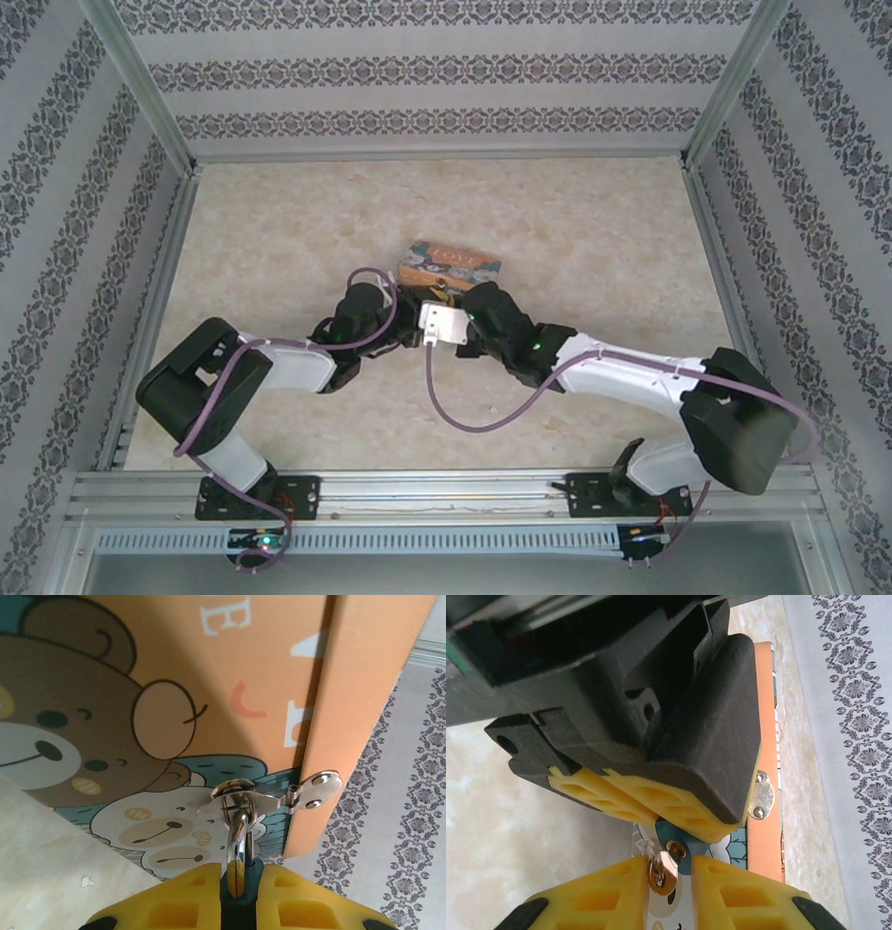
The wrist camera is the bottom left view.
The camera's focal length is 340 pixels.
Give the depth of the surface at (60, 858) relative to the camera. Round it.
Its depth is about 19 cm.

How far is the surface at (284, 776) from me, looking through this camera? Round it.
I'd say 8 cm.

Say the depth of the surface at (222, 790). Round it.
It's roughly 9 cm from the lens.

Would you say the box @ (226, 657) lies more than 7.3 cm from where the camera is? (Y/N)
N

At what distance from the camera does the surface at (201, 841) appear? Round it.
I'd estimate 12 cm.

When you look at this photo, can you tell me which of the two, the surface at (225, 722) or the surface at (376, 810), is positioned farther away from the camera that took it?
The surface at (376, 810), by depth.

Does the surface at (1, 840) fall at a range of less than 24 cm from the camera? (Y/N)
Y

